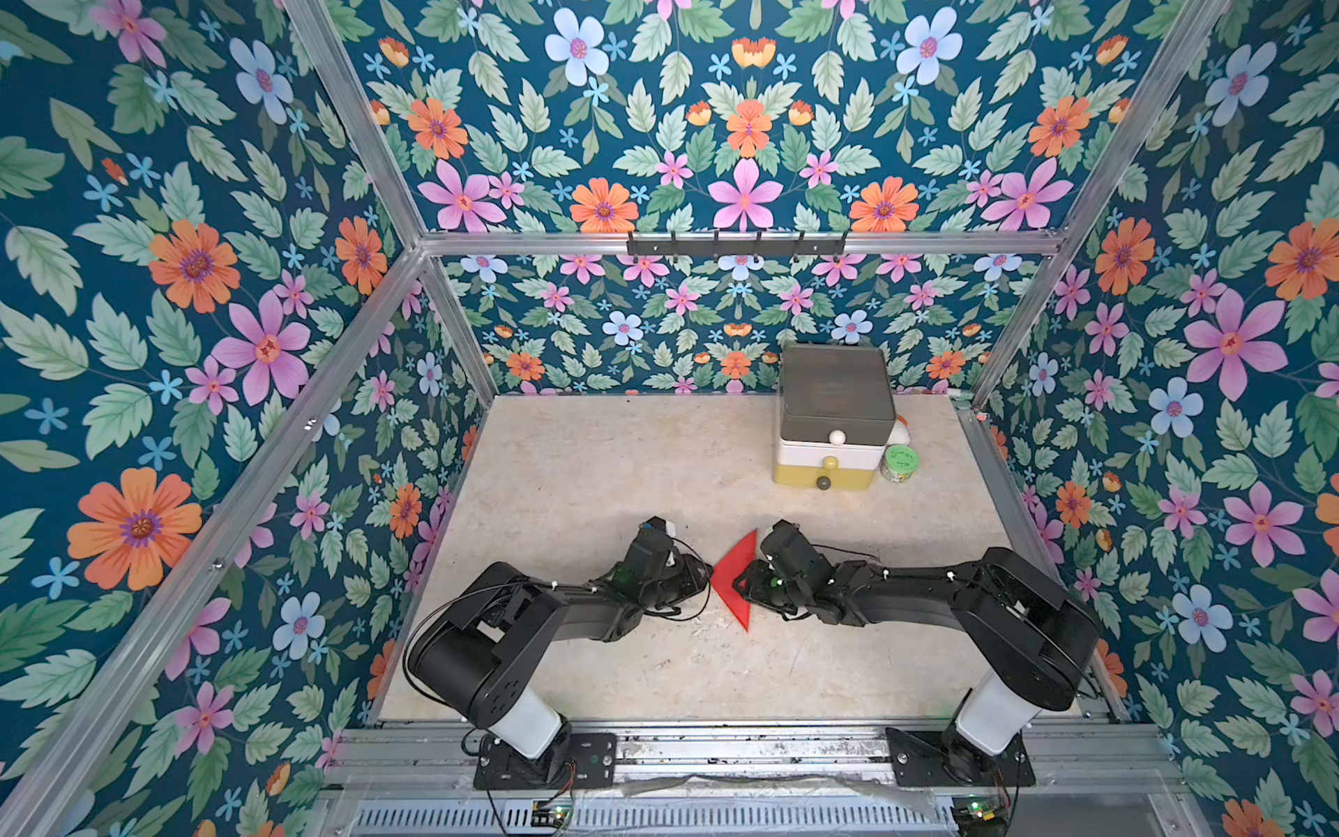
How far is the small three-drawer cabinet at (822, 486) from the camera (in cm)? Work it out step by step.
Physical size: about 20.6 cm
Edge pixels: (771, 481), (872, 490)
Apparent size = sqrt((872 - 771)^2 + (490 - 481)^2) = 101 px
Focal length: about 510 px
Distance from the camera = focal length * physical size / apparent size = 510 * 20.6 / 101 = 104.0 cm
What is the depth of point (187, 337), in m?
0.557
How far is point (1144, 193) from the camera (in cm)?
80.0
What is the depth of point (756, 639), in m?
0.865
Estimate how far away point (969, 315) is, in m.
1.093
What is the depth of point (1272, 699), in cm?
62.4
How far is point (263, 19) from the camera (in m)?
0.649
